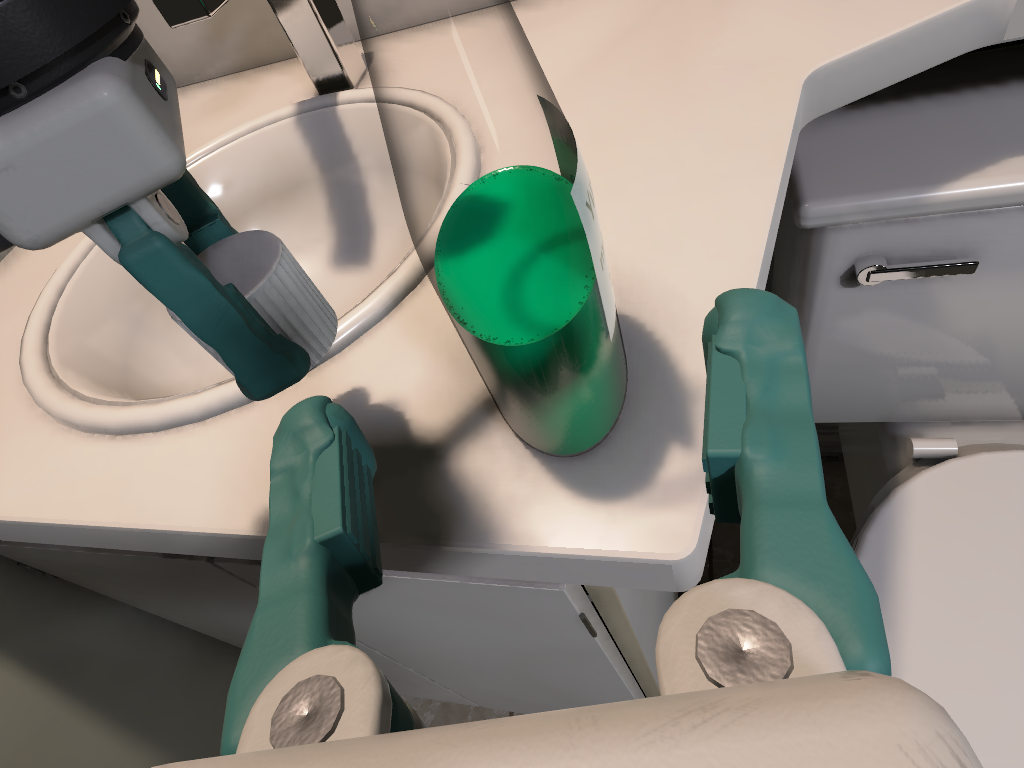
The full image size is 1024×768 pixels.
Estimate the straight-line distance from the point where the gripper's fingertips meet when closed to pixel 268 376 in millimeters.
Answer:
112

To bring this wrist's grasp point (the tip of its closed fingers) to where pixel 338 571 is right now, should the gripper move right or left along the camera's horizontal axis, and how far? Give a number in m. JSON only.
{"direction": "left", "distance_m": 0.031}

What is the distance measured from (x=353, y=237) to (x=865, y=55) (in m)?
0.437

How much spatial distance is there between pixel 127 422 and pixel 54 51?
24.3 cm

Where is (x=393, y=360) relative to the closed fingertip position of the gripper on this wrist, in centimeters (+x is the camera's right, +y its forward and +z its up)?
(-6.4, 17.8, 1.3)

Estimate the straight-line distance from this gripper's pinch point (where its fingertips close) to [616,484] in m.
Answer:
0.115

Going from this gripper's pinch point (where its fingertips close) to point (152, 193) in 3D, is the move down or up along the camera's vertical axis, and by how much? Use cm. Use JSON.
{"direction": "up", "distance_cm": 5.2}

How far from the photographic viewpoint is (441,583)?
35.2cm

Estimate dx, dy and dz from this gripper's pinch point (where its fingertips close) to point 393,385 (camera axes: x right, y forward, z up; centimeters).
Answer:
(-6.2, 16.8, 0.0)

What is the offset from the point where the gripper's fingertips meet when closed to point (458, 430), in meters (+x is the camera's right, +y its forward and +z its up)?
(-0.027, 0.139, -0.021)

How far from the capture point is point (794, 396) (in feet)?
0.291

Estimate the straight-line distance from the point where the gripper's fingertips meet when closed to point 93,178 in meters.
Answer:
0.116

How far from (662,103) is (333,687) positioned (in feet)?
1.291

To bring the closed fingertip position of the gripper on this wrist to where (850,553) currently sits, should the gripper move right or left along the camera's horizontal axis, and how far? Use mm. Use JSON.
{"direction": "right", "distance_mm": 36}

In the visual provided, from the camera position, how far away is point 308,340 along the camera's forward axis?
0.217 meters

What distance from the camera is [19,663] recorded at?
53.2cm

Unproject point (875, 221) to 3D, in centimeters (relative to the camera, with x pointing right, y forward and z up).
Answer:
(29.4, 47.0, 13.2)

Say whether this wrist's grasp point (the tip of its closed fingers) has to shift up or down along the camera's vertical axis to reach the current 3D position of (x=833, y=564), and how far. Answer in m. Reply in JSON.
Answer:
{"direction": "down", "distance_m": 0.020}

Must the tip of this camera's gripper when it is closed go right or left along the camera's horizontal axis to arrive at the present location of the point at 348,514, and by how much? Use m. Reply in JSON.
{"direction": "left", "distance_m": 0.030}

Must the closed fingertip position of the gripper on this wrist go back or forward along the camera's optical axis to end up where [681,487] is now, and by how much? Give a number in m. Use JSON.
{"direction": "forward", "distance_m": 0.093}
